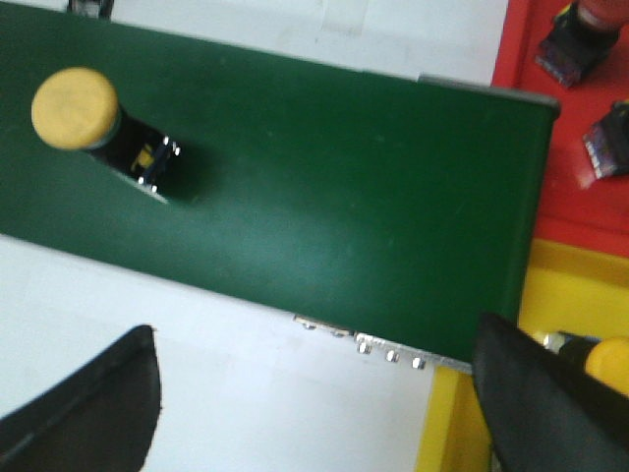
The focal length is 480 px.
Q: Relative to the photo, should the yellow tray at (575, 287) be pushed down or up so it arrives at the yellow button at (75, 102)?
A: up
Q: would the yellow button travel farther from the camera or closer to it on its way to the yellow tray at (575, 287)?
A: farther
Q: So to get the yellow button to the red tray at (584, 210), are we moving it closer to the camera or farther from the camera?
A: farther
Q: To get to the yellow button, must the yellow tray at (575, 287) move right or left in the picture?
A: left
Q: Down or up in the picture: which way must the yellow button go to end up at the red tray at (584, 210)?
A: down
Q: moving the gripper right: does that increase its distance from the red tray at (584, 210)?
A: no
